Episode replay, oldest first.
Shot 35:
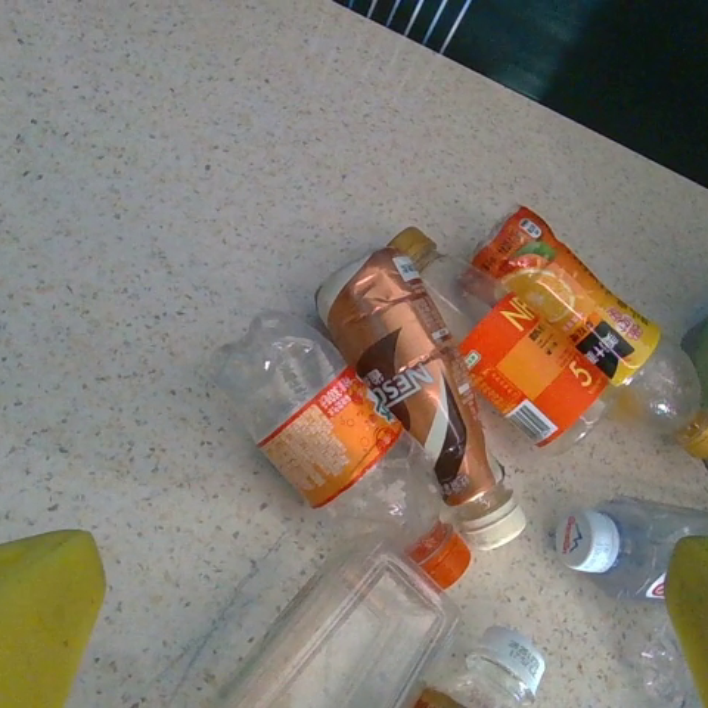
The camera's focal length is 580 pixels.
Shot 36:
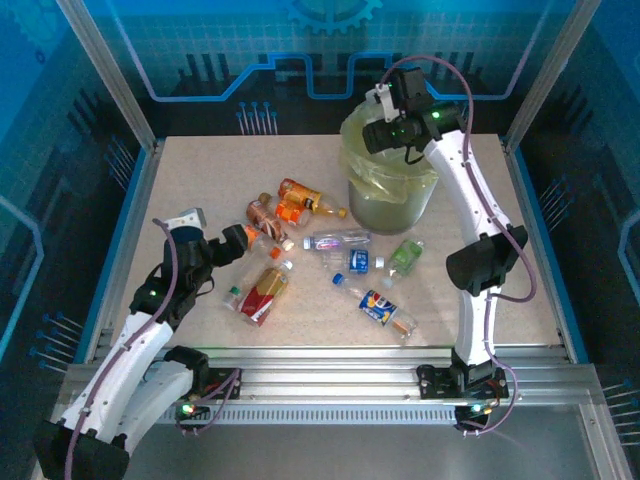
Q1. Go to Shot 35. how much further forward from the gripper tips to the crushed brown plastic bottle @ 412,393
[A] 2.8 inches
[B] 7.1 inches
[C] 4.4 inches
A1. B

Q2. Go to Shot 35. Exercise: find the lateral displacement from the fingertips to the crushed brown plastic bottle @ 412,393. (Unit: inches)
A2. Right: 0.6 inches.

